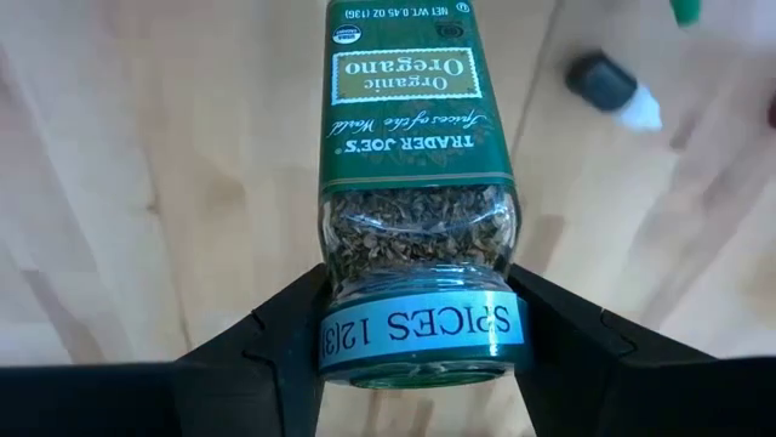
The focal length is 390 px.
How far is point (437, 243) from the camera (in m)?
0.08
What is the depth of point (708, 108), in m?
0.18
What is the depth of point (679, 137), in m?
0.19
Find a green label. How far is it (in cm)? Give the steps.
Pixel: (410, 129)
Edges: (323, 98), (492, 88)
Size in the image = √((492 - 323)² + (98 - 88)²) = 169 px
Actual size ≈ 3.9 cm
Distance from the camera = focal length · actual size / size in the image = 390 · 3.9 / 169 = 9.0 cm
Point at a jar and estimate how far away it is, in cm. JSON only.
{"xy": [424, 322], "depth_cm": 7.0}
